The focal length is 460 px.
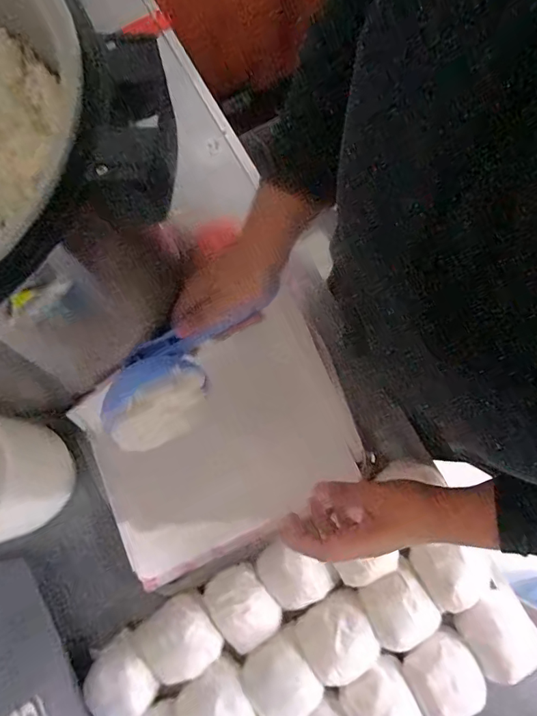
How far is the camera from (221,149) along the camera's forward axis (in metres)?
0.675

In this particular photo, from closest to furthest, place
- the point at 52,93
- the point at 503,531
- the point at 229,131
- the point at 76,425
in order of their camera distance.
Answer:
1. the point at 503,531
2. the point at 52,93
3. the point at 76,425
4. the point at 229,131

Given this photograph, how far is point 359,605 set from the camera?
19.57 inches

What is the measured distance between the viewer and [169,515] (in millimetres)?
546

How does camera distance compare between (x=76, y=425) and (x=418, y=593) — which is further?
(x=76, y=425)

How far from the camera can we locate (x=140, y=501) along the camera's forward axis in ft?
1.807

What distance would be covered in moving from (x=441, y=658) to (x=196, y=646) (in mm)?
258

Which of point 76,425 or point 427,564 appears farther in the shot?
point 76,425

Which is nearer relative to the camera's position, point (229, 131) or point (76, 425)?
point (76, 425)

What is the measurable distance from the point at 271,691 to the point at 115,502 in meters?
0.266

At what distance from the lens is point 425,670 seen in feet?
1.591

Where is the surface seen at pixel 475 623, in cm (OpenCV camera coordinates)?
(22.3, 28.6, 49.9)

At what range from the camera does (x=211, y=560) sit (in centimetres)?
54.2

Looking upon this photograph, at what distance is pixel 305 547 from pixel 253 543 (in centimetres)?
15.9

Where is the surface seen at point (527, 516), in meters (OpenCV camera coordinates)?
(0.201, 0.123, 0.360)

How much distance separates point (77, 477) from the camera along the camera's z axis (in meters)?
0.557

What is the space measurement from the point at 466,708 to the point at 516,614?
108 millimetres

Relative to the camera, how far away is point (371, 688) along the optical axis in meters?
0.481

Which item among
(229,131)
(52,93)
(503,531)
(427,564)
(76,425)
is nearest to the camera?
(503,531)

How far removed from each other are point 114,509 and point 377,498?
0.327 metres

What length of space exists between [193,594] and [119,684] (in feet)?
0.355

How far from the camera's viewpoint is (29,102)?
45.8cm

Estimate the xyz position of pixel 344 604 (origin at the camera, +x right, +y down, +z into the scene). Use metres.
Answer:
(0.082, 0.266, 0.501)
